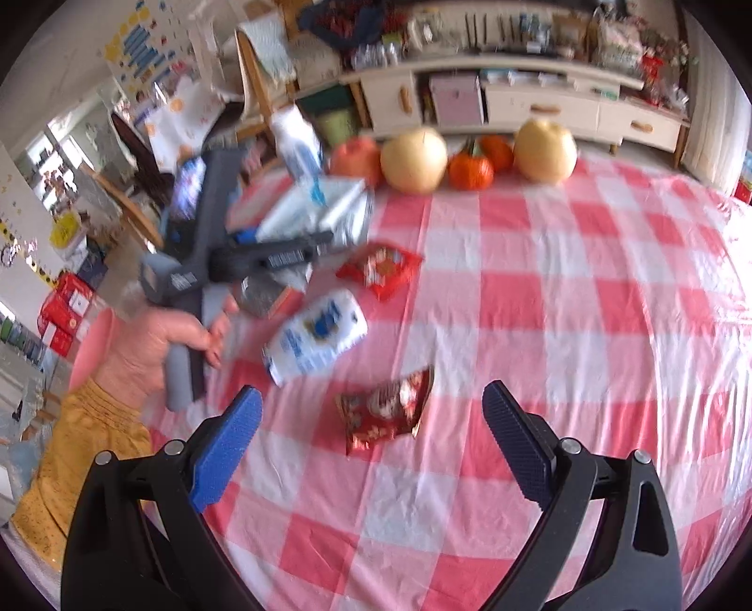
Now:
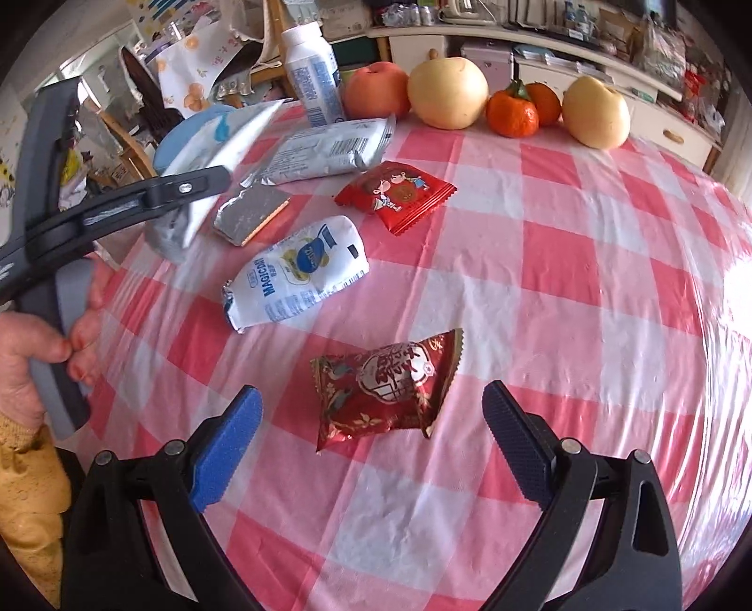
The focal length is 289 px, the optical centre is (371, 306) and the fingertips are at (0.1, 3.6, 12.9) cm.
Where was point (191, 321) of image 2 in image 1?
[235, 379]
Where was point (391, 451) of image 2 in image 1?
[396, 452]
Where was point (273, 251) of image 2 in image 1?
[297, 323]
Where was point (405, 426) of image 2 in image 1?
[401, 433]
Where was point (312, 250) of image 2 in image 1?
[325, 320]
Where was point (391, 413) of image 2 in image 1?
[392, 427]
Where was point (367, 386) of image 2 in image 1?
[374, 410]
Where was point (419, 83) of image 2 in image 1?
[389, 160]
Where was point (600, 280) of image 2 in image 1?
[545, 309]
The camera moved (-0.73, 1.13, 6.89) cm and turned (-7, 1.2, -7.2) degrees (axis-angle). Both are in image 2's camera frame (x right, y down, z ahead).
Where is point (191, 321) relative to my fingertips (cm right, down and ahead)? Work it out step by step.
Match in image 1: (235, 379)
Lens distortion: too large to triangulate
Estimated depth ≈ 18.9 cm
Right of the camera ≈ -13.8 cm
Down from the camera ≈ 1.1 cm
From the fingertips = (right, down, depth) − fingertips = (-13.8, 1.1, 18.9) − (0.1, 3.6, 12.9) = (-13.9, -2.5, 6.0) cm
Would the fingertips close on that exact spot? no
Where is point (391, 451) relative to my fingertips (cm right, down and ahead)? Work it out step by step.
Match in image 1: (396, 452)
Lens distortion: too large to triangulate
Estimated depth ≈ 12.5 cm
Right of the camera ≈ 0.9 cm
Down from the camera ≈ 6.9 cm
From the fingertips = (right, down, depth) − fingertips = (0.9, 6.9, 12.5) − (0.1, 3.6, 12.9) = (0.8, 3.3, -0.4) cm
Would the fingertips close on that exact spot? no
